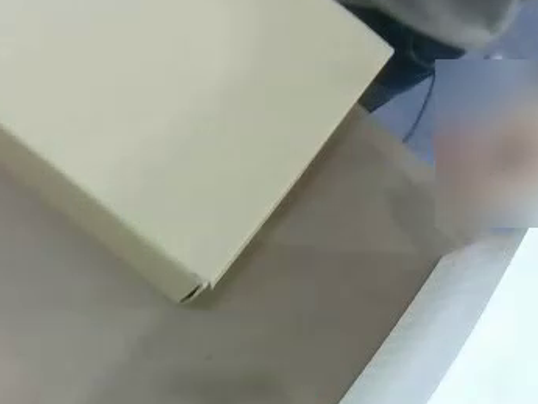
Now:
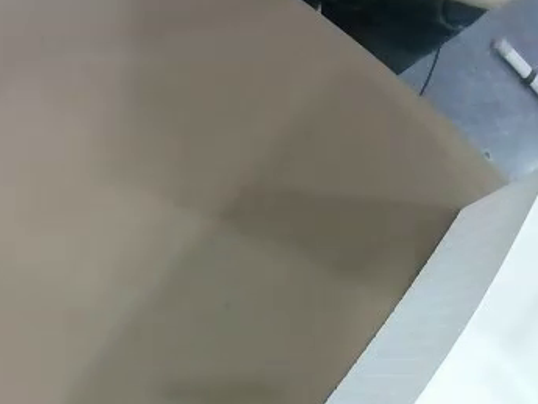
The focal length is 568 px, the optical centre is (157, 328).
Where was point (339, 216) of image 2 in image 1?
[321, 264]
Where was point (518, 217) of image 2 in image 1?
[495, 273]
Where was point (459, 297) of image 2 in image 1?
[434, 351]
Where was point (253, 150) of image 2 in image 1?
hidden
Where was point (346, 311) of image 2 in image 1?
[327, 357]
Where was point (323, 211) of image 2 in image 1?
[305, 259]
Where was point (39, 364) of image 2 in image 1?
out of view
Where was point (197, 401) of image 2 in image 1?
out of view
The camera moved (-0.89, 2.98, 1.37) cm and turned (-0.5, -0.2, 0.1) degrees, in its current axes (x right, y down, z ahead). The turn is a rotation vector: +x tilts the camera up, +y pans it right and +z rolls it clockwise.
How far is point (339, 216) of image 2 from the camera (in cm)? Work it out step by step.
Same point in image 1: (321, 264)
Lens distortion: too large to triangulate
Estimated depth ≈ 38.9 cm
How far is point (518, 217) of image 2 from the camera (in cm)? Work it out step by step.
Same point in image 1: (495, 273)
Lens distortion: too large to triangulate
Estimated depth ≈ 28.7 cm
